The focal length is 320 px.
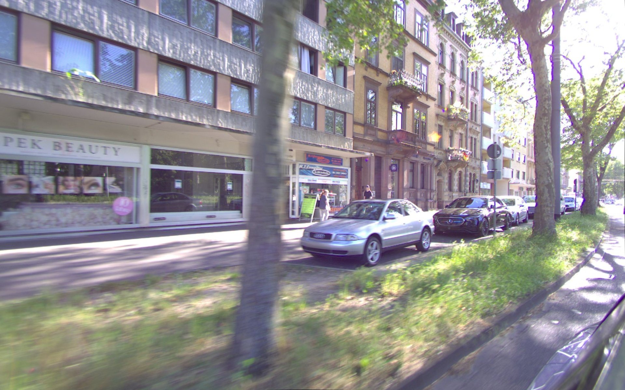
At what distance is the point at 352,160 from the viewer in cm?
1943

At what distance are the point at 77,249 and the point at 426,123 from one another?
83.1 ft

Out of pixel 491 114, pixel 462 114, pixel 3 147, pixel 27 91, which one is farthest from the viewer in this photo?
pixel 491 114

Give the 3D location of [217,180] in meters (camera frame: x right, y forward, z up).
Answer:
(-5.17, 18.38, 0.60)

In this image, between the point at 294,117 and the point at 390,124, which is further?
the point at 390,124

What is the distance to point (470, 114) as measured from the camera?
33.5 m

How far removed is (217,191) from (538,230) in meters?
15.0

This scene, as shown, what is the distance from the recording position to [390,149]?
22365 mm

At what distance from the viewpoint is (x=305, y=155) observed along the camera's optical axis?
1668 centimetres

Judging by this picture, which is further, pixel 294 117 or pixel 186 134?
pixel 186 134

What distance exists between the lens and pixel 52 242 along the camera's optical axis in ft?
28.1

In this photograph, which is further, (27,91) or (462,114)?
(462,114)

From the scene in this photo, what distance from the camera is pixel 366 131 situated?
67.5 ft

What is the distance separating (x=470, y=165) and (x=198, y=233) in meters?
31.0

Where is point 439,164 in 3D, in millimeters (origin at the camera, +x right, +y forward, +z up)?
(11348, 27999, 2203)

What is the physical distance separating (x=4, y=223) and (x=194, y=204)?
344 inches

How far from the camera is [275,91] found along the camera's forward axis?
2.22 meters

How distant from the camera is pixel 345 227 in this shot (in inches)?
267

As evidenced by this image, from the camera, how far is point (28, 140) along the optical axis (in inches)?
356

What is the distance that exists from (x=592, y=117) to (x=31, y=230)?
3011 cm

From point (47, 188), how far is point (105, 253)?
3859mm

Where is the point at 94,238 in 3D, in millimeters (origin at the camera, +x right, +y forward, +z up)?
(-6191, 9339, -1316)

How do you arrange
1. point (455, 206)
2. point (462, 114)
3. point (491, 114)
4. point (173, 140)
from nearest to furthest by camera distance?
point (173, 140)
point (455, 206)
point (462, 114)
point (491, 114)
